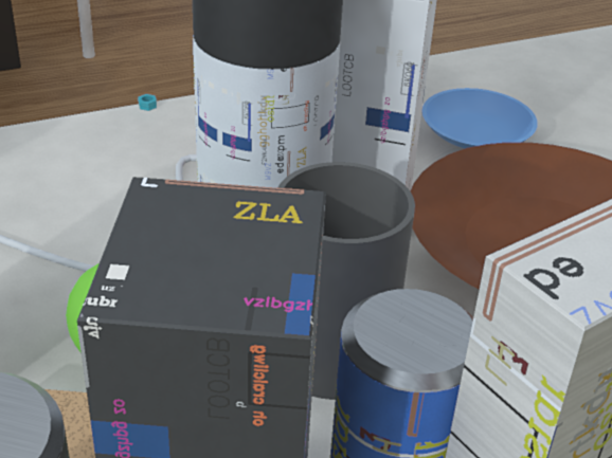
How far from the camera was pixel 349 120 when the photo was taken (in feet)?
1.844

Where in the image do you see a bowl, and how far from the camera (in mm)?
(478, 117), 733 mm

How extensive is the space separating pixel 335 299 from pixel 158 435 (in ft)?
0.595

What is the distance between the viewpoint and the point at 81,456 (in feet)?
1.393

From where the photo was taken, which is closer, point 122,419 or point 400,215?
point 122,419

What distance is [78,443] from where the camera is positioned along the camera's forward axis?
1.411ft

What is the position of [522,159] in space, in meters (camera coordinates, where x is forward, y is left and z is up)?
(0.663, -0.149, 0.048)

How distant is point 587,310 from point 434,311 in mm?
87

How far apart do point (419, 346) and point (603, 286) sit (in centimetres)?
7.7

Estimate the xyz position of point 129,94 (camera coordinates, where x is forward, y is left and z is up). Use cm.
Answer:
(225.3, 41.2, 31.4)

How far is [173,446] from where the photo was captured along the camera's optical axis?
0.292 m

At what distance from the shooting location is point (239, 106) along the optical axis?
1.585 feet

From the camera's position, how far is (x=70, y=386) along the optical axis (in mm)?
499

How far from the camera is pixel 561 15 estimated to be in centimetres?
272.6

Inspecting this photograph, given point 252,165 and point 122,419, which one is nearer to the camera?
point 122,419

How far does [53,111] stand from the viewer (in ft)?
7.139

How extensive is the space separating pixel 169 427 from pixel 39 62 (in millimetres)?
2208
